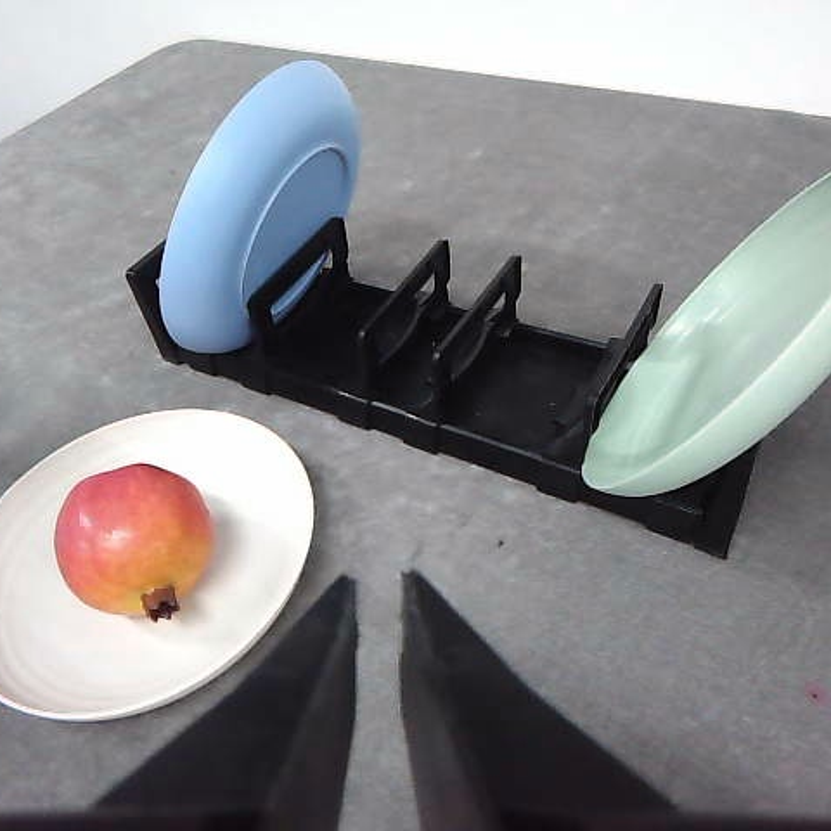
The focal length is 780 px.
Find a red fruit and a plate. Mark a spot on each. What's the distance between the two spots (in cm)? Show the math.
Red fruit: pixel (132, 532), depth ≈ 38.5 cm
Plate: pixel (44, 653), depth ≈ 41.3 cm
Difference in the image plane ≈ 8.7 cm
Depth difference = 41.3 - 38.5 = 2.8 cm
Distance = √(difference in the image plane² + depth difference²) = √(8.7² + 2.8²) = 9.1 cm
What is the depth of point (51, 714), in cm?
37.3
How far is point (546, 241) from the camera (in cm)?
62.4
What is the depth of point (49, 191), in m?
0.816
